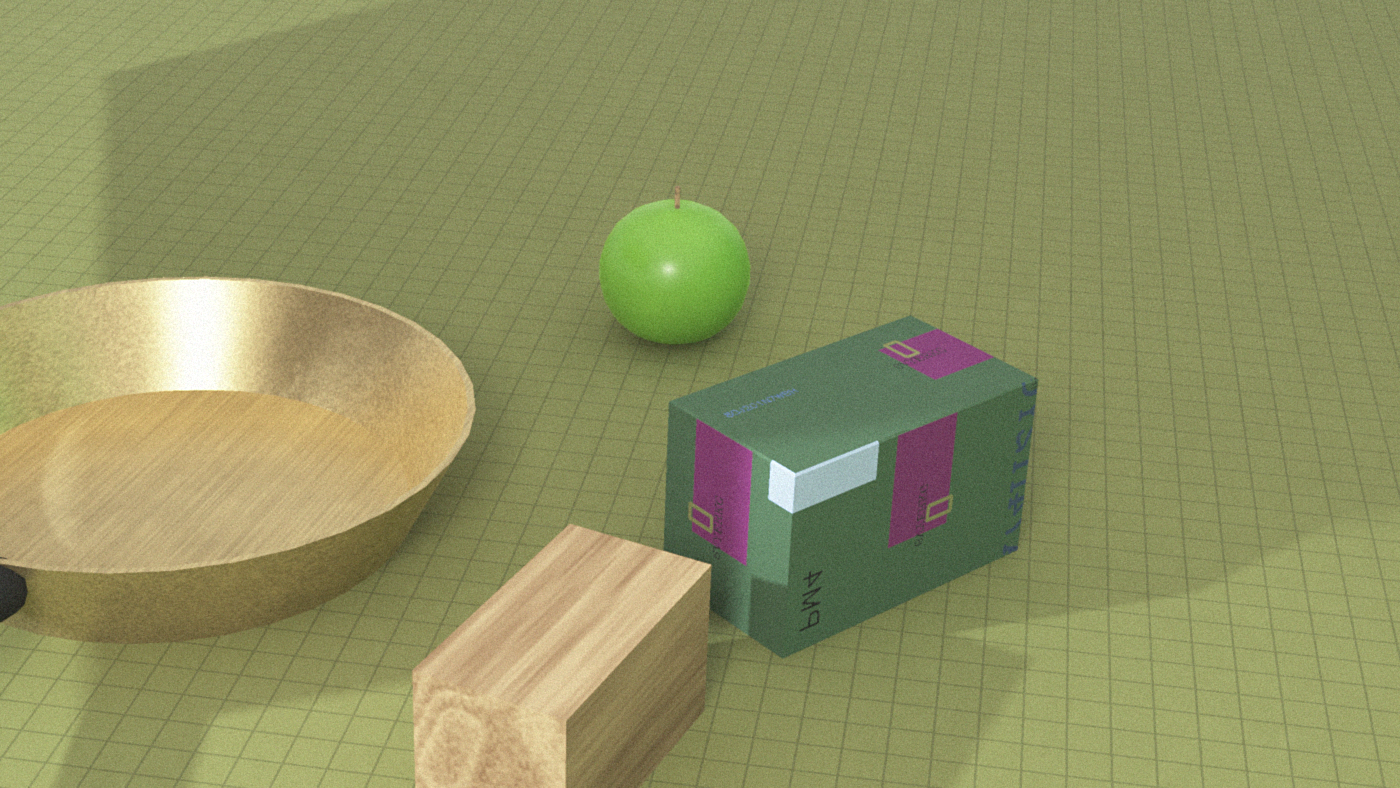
Query: The block @ (568, 671) — depth? A rough figure will do. Tell me briefly.
Result: Somewhere near 69 cm.
Query: Is the spot at pixel (612, 216) nearer the camera than the spot at pixel (600, 778), or is it the reverse? Tell me briefly.
Result: It looks like the spot at pixel (600, 778) is nearer.
Query: The box @ (848, 479) — depth? A rough figure will do. Tell me briefly.
Result: Close to 79 cm.
Query: What's the as-the-crow-flies distance from the box @ (848, 479) to the block @ (568, 671)? A rough figure will do. Tell me briefly.
Result: Looks like 15 cm.
Query: Which of the spot at pixel (822, 446) and the spot at pixel (1269, 193) is the camera farther from? Tell me briefly.
Result: The spot at pixel (1269, 193) lies farther out.
Query: which is deeper the spot at pixel (65, 486) or the spot at pixel (378, 232)
Tell me briefly.
Result: I think the spot at pixel (378, 232).
Query: Estimate the distance that separates the spot at pixel (378, 232) and the spot at pixel (600, 778). A rough figure will do. Tell me briefly.
Result: ~49 cm
Query: Checking: how far is the spot at pixel (314, 303) from my camera right now? A rough figure will do. Tell me briefly.
Result: 96 cm from the camera.
